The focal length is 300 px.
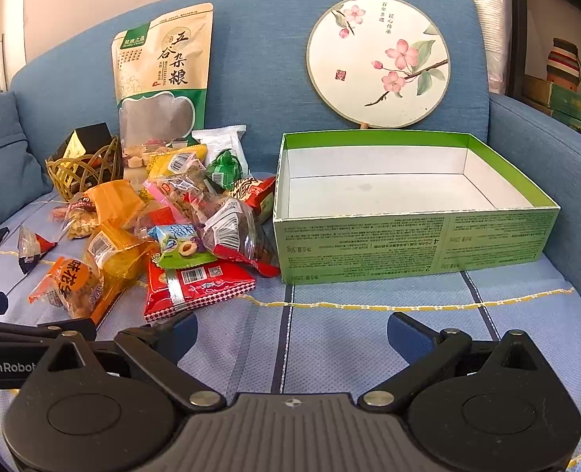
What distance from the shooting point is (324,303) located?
231 mm

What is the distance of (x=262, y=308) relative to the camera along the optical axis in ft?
0.750

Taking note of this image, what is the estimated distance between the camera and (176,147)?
1.291ft

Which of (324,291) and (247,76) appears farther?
(247,76)

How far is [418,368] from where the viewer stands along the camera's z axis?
6.7cm

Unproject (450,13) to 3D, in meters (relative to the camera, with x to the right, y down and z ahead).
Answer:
(0.254, -0.361, 0.321)

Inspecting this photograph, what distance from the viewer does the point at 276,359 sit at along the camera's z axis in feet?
0.610

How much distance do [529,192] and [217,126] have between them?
0.437 metres

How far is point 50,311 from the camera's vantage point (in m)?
0.207

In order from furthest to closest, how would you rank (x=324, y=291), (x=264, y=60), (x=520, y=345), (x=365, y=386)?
(x=264, y=60) → (x=324, y=291) → (x=365, y=386) → (x=520, y=345)

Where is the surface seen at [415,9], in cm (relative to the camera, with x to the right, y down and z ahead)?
(17.1, -31.6, 29.3)

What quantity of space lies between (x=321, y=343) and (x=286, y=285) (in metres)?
0.071

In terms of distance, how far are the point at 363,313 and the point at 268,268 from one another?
8.8 centimetres

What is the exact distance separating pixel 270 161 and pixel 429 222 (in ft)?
0.947

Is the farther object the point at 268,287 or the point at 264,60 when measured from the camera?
the point at 264,60

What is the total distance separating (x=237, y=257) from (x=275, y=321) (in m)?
0.059

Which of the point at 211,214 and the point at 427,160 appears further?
the point at 427,160

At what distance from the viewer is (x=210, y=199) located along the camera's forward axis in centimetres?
27.3

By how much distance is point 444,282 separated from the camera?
23.6 cm

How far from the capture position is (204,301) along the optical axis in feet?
0.744

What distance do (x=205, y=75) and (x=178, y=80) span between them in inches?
1.56

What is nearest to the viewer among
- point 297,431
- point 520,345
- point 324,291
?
point 297,431

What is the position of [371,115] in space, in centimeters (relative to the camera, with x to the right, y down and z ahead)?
(11.4, -17.2, 38.6)
